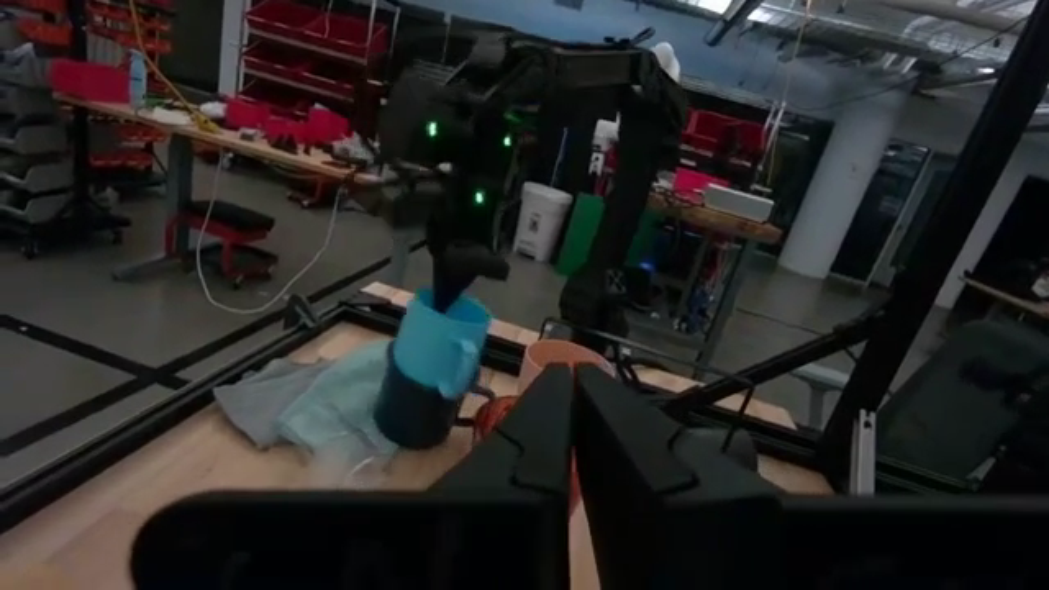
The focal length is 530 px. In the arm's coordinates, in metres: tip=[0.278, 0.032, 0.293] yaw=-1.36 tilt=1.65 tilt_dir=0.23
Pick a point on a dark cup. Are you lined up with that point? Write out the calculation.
Dark cup: at (413, 415)
Where the gripper would land if lowered vertically: below the image
Gap right in the image ≈ -0.067 m
Gap up in the image ≈ 0.379 m
Image right, in the arm's axes = (cos(yaw), sin(yaw)) = (cos(-1.36), sin(-1.36)) = (0.209, -0.978)
Image up, in the arm's axes = (-sin(yaw), cos(yaw)) = (0.978, 0.209)
Move = gap right × image right + gap up × image up = -0.067 × (0.209, -0.978) + 0.379 × (0.978, 0.209) = (0.357, 0.145) m
Target = tip + move = (0.278, 0.032) + (0.357, 0.145) = (0.635, 0.177) m
Length of the move = √(0.357² + 0.145²) = 0.385 m
Lined up (within 0.02 m)? 0.385 ≥ 0.02, so no
